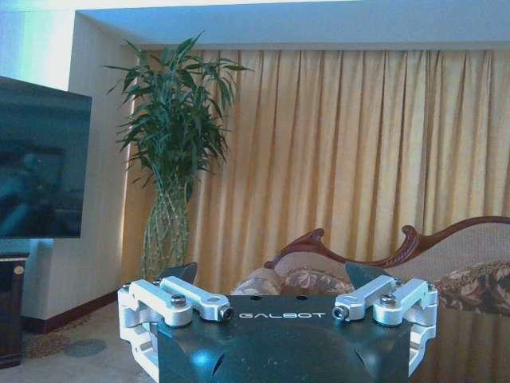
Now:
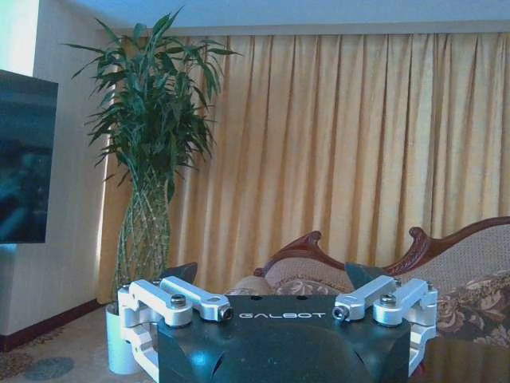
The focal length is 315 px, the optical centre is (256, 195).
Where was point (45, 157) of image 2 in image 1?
[80, 162]
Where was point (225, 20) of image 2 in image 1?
[237, 38]
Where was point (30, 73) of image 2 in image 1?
[66, 88]
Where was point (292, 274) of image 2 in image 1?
[299, 265]
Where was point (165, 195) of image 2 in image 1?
[184, 196]
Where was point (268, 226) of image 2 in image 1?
[275, 224]
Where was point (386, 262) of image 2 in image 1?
[382, 256]
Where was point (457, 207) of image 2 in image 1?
[446, 207]
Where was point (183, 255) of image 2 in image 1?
[199, 250]
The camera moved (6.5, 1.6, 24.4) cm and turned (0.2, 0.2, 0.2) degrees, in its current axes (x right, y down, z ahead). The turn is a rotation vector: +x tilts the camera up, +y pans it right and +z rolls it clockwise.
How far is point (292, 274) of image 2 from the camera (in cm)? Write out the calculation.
Match in image 1: (299, 265)
Lens distortion: small
Corrected for the turn = (299, 265) rotated by (-0.2, -0.2, -0.2) degrees = (298, 266)
Parallax in y = 266 - 274 = -8 px, too small to triangulate
Depth ≈ 172.9 cm
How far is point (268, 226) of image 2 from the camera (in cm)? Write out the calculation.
Match in image 1: (275, 224)
Lens distortion: small
Corrected for the turn = (275, 224) rotated by (-0.2, -0.2, -0.2) degrees = (274, 225)
Parallax in x = 274 - 268 = 6 px, too small to triangulate
Depth ≈ 245.0 cm
